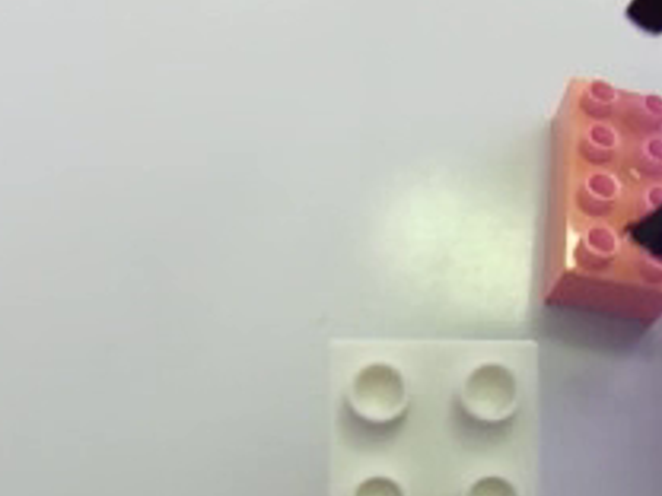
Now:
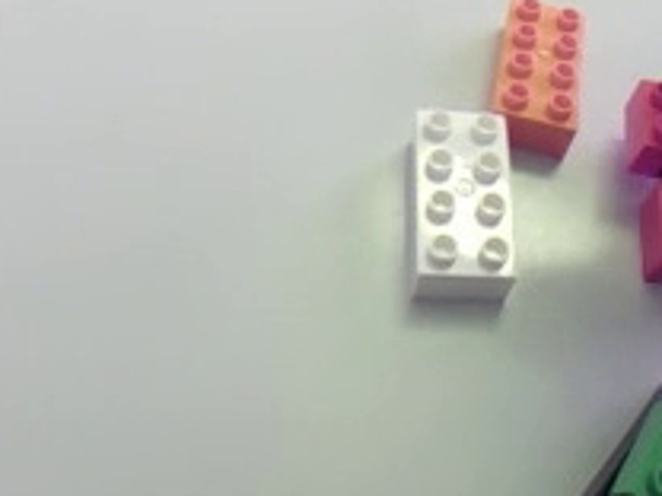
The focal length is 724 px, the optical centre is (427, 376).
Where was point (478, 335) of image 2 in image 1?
out of view
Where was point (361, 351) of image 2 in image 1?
out of view
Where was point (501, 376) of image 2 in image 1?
out of view
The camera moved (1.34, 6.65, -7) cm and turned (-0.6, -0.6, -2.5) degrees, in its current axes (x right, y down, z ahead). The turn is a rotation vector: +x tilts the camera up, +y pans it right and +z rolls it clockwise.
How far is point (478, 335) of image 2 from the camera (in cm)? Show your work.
In image 1: out of view, so can't triangulate
Estimated depth ≈ 23.5 cm
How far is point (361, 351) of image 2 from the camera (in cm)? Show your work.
In image 1: out of view, so can't triangulate
Estimated depth ≈ 22.9 cm
